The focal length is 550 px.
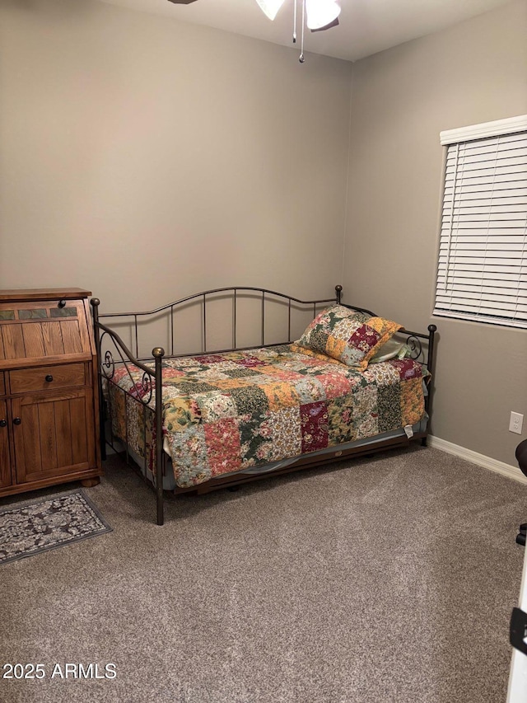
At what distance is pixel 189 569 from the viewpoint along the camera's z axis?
2152mm

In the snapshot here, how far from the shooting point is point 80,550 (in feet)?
7.43

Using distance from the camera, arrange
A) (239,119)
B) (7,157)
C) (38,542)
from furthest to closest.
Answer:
(239,119), (7,157), (38,542)

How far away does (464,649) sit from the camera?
69.3 inches

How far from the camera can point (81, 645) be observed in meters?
1.74

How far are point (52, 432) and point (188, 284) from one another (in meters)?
1.28

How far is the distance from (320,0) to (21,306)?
1.87 m

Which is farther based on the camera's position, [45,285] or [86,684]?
[45,285]

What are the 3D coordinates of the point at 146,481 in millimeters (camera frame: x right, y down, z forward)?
(-581, 645, 2709)

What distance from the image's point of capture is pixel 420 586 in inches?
81.6

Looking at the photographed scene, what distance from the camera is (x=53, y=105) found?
2865 millimetres

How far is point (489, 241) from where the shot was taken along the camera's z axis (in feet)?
10.3

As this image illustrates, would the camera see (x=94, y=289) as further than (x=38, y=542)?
Yes

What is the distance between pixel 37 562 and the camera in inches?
85.5

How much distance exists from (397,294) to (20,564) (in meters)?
2.71

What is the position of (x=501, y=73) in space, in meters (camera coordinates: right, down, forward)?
(1.28, -1.49, 2.95)

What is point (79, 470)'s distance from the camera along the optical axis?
2.75 meters

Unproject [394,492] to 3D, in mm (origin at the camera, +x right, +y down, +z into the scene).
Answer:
(684, 733, 2846)

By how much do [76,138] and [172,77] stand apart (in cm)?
69

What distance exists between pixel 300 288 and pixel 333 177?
0.83 metres

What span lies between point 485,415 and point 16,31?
10.6 feet

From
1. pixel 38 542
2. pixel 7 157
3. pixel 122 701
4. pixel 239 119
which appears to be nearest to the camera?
pixel 122 701

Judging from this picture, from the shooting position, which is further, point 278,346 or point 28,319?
point 278,346
